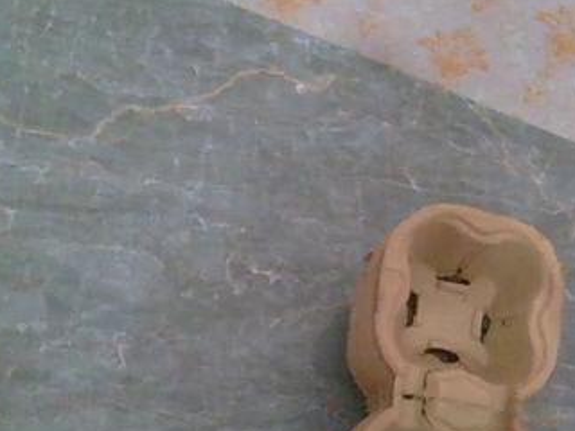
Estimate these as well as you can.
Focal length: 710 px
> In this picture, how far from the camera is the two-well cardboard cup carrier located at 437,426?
Approx. 35.0 cm
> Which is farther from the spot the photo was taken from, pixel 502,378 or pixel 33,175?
Pixel 33,175
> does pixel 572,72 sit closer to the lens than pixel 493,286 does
Nope
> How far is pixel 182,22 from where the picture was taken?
Approx. 57.5 cm
